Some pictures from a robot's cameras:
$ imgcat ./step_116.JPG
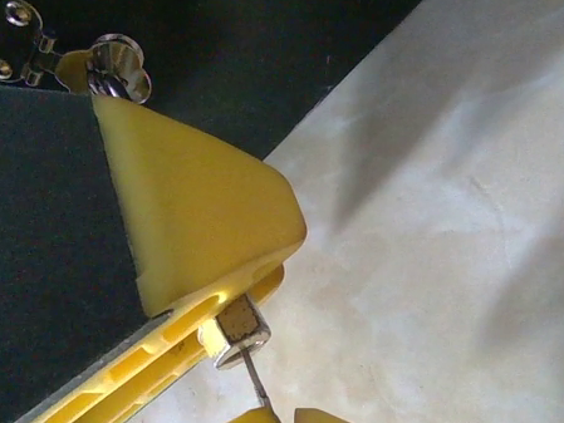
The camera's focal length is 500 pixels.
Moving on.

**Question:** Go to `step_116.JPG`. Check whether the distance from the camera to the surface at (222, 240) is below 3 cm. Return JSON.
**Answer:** {"estimate": false}

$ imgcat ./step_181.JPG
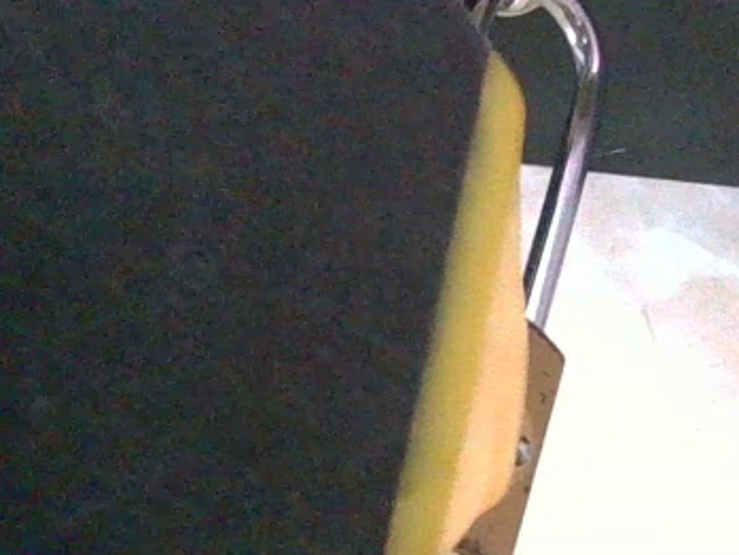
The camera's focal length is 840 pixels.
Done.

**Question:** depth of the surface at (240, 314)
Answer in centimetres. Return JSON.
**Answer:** {"estimate_cm": 4.1}

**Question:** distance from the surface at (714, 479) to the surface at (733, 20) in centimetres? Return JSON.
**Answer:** {"estimate_cm": 7.5}

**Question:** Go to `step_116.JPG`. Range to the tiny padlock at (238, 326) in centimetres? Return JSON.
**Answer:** {"estimate_cm": 8.6}

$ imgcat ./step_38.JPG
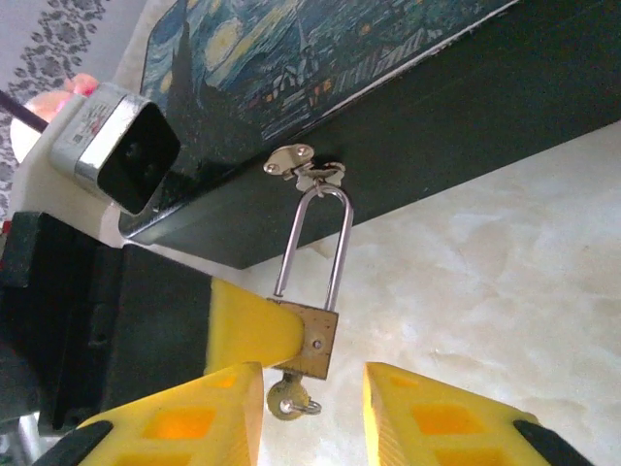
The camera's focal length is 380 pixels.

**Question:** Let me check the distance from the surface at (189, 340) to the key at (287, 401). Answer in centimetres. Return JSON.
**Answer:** {"estimate_cm": 4.5}

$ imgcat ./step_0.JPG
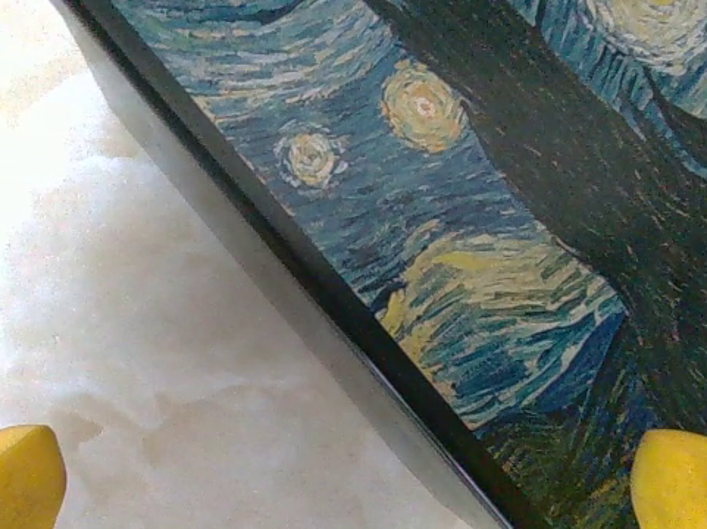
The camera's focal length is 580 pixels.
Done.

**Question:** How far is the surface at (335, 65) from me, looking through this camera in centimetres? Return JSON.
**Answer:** {"estimate_cm": 10.3}

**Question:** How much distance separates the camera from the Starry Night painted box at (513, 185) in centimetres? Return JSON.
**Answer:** {"estimate_cm": 10.9}

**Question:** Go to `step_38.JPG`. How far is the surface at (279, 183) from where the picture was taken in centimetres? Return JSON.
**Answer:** {"estimate_cm": 17.2}

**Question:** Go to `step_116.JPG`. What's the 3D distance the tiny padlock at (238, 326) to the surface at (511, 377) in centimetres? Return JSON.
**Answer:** {"estimate_cm": 4.9}

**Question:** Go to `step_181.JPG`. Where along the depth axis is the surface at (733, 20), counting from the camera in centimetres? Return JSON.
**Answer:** {"estimate_cm": 12.4}

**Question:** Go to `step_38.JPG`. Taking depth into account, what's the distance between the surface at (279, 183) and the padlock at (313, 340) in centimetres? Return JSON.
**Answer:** {"estimate_cm": 7.0}

